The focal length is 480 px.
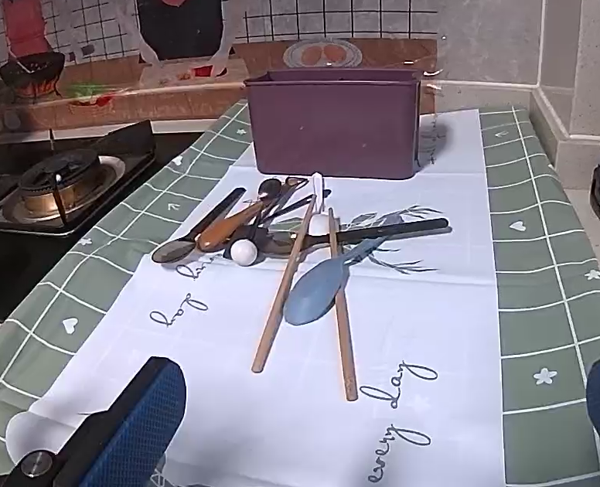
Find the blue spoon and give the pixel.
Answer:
(316, 287)

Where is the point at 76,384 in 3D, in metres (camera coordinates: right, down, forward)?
(-0.164, 0.100, 0.305)

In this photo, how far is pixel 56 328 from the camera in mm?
352

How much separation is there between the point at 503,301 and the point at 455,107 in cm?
40.5

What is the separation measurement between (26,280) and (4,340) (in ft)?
0.343

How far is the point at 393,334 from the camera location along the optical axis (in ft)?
1.029

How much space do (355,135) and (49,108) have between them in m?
0.701

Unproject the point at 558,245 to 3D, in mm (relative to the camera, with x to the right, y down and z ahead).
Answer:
(213, 3, 353)

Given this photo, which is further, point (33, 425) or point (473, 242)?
point (473, 242)

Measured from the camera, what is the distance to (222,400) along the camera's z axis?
285 millimetres

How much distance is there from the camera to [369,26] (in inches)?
24.37

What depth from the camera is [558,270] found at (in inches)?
12.81

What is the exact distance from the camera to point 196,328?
34.4 cm

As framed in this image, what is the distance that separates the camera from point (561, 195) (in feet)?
1.329

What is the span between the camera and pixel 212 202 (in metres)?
0.513

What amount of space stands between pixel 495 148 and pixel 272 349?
0.371 meters

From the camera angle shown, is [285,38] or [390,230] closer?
[390,230]
